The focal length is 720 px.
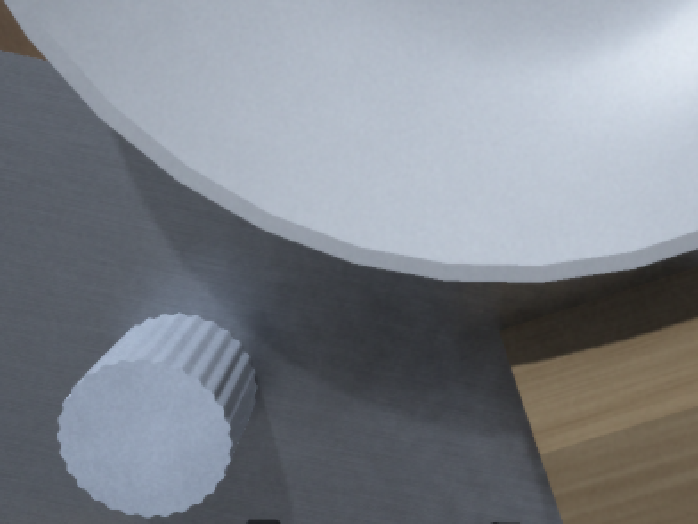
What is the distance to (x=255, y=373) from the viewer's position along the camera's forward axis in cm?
16.8

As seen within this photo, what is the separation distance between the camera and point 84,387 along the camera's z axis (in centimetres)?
14.4

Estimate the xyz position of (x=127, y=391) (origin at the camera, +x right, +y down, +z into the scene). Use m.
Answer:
(-0.042, 0.024, 0.144)

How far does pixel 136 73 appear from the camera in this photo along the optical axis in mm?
121

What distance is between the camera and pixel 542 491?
0.562 feet

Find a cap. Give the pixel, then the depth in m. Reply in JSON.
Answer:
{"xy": [159, 416], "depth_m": 0.145}

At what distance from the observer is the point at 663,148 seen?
0.412 feet

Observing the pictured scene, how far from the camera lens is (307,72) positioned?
134 mm

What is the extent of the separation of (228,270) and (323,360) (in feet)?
0.096

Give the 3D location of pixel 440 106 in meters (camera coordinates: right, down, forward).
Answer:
(0.018, -0.030, 0.136)

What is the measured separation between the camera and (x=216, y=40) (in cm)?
13.0

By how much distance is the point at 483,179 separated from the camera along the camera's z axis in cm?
13.0
